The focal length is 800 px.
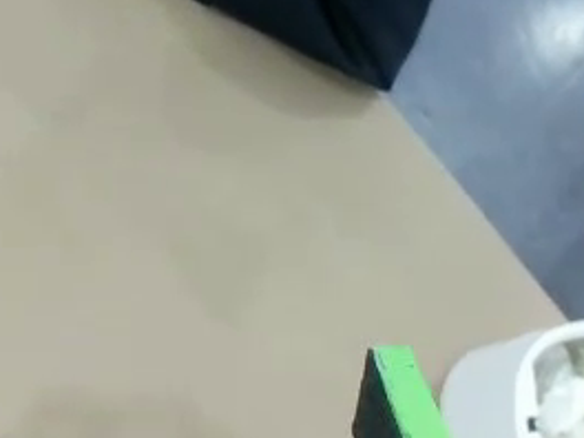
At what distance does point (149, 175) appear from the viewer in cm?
65.7

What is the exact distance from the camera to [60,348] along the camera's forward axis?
1.989 ft

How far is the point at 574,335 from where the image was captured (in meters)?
0.57

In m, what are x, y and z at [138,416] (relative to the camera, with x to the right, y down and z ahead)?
(-0.117, 0.155, 0.608)

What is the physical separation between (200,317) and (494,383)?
9.27 inches

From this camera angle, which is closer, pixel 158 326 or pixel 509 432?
pixel 509 432

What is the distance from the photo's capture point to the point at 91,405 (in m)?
0.60

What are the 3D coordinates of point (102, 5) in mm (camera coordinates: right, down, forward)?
(-166, -189, 684)

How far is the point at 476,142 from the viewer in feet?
5.89

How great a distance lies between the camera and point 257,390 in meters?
0.64

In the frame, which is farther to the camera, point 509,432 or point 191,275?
point 191,275

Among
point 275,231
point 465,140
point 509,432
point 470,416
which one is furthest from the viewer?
point 465,140

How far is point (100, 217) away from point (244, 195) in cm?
12.1

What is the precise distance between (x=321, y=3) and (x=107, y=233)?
0.26 metres

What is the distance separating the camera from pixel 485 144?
1.80 metres

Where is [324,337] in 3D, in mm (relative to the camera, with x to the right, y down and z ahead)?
(27, 97, 659)

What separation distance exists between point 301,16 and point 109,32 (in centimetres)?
16.9

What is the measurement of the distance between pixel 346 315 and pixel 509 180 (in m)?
1.22

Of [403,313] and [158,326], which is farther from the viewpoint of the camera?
[403,313]

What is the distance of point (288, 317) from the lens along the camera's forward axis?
657 millimetres

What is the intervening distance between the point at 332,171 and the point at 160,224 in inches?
6.17

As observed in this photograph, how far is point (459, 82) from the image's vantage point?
5.985 feet

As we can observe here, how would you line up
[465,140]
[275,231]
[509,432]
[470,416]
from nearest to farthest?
1. [509,432]
2. [470,416]
3. [275,231]
4. [465,140]
